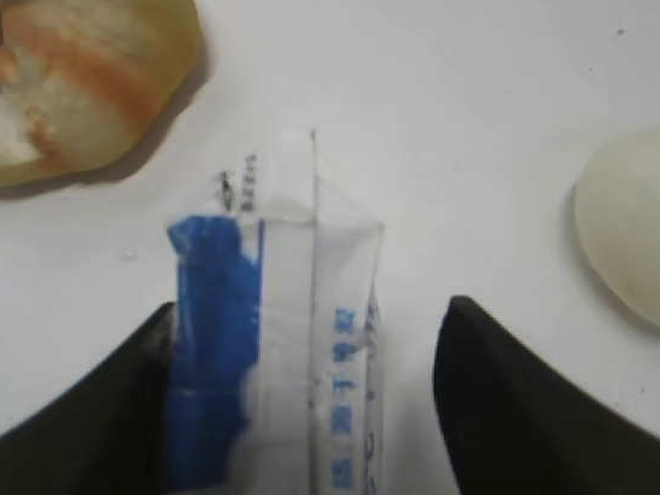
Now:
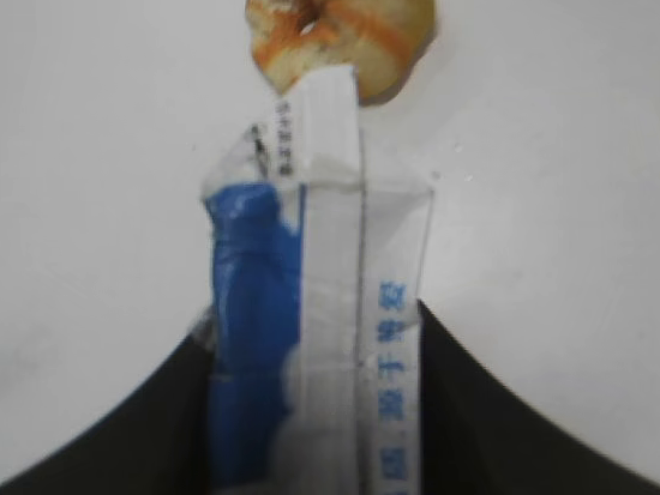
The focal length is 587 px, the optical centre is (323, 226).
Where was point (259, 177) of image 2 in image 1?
moved
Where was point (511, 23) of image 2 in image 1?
[318, 65]
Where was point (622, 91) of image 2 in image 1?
[472, 175]
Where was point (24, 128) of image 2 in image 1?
out of view
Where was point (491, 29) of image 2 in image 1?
[289, 72]
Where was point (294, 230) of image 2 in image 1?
moved
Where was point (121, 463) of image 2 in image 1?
on the gripper
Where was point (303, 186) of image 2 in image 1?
moved
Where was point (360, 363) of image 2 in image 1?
moved
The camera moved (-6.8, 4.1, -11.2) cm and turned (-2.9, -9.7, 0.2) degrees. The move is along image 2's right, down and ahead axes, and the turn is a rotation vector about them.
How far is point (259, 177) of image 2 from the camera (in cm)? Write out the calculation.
Match in image 1: it moved, so can't triangulate
Estimated depth ≈ 8.3 cm
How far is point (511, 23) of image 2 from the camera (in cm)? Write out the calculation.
Match in image 1: (318, 65)
Lens distortion: small
Without the rotation = (318, 65) rotated by (2.9, 9.7, -0.2) degrees = (418, 30)
Disparity in x = 418 − 511 = -93 px
Pixels from centre = 418 − 323 = 95 px
Depth = (focal length × move right − pixels from centre × move ahead) ÷ disparity = (587 × (-6.8) − 95 × (-11.2)) ÷ (-93) = (-3991.6 − (-1064)) ÷ (-93) = -2927.6 ÷ (-93) = 31.5 cm
